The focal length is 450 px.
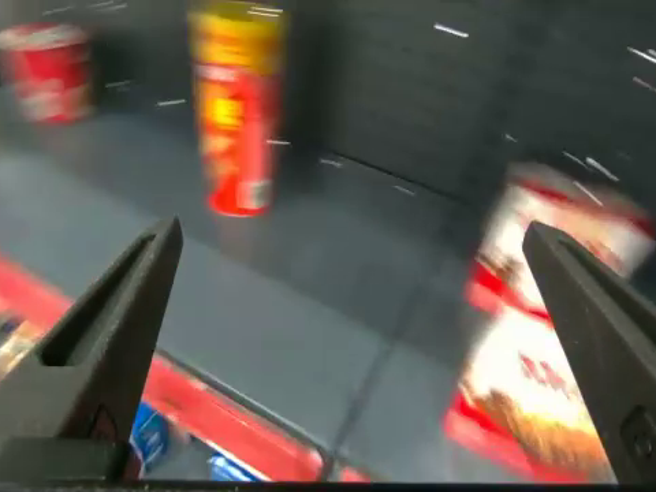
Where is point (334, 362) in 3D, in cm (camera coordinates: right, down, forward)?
(0.5, 9.9, 38.0)

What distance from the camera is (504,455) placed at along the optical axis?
0.321m

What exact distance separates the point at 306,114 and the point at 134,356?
1.623 feet

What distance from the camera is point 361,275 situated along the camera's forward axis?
46.5 cm

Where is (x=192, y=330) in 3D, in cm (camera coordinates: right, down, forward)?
(-11.6, 7.2, 38.1)

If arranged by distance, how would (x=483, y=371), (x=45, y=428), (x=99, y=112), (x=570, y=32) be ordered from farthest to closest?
1. (x=99, y=112)
2. (x=570, y=32)
3. (x=483, y=371)
4. (x=45, y=428)

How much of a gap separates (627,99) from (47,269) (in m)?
0.546

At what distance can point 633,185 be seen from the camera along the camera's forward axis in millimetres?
435

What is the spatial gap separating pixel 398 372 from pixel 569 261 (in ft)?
0.979

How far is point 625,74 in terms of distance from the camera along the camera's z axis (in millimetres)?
388

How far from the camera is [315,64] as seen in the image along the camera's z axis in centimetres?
50.9

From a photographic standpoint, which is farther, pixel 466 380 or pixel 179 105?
pixel 179 105

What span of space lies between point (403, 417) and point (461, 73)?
1.087ft

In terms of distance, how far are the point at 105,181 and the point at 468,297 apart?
16.78 inches

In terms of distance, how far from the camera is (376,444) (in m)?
0.331

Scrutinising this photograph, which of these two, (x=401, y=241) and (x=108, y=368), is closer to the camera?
(x=108, y=368)

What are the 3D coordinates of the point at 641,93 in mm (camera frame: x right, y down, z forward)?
(275, -134, 391)

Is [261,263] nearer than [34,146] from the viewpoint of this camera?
Yes

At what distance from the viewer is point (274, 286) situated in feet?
1.423

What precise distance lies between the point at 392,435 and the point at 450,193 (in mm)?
292

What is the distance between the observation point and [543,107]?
43.2 centimetres

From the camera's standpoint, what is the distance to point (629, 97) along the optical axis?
397 mm

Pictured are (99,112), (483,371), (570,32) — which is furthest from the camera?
(99,112)
